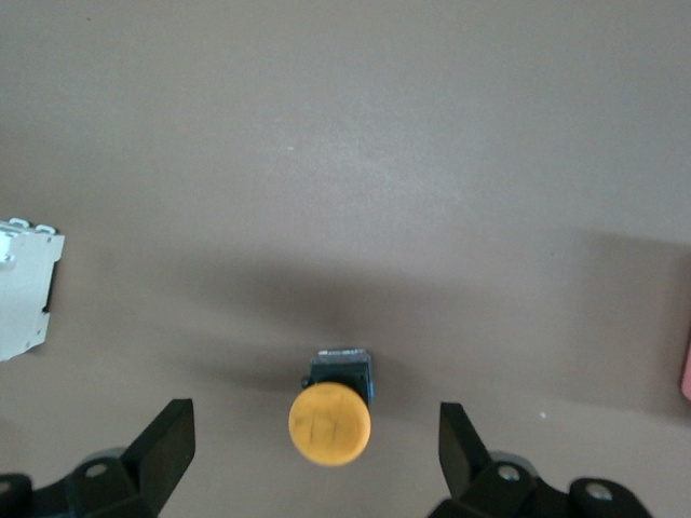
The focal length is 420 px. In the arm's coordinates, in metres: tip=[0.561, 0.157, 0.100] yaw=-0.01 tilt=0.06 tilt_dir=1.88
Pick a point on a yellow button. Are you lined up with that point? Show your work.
Yellow button: at (329, 422)
Where the gripper would land: (326, 382)
Gap right in the picture ~ 0.001 m
Gap up in the picture ~ -0.018 m
Picture right, in the arm's axes = (cos(yaw), sin(yaw)) = (cos(-0.01), sin(-0.01)) = (1.000, -0.010)
Picture up, in the arm's axes = (-sin(yaw), cos(yaw)) = (0.010, 1.000)
Move = gap right * picture right + gap up * picture up = 0.001 * (1.000, -0.010) + (-0.018) * (0.010, 1.000) = (0.001, -0.018) m
New position = tip + move = (0.561, 0.157) + (0.001, -0.018) = (0.562, 0.139) m
Length of the move = sqrt(0.001**2 + (-0.018)**2) = 0.018 m
Lined up (within 0.02 m)? 0.018 < 0.02, so yes
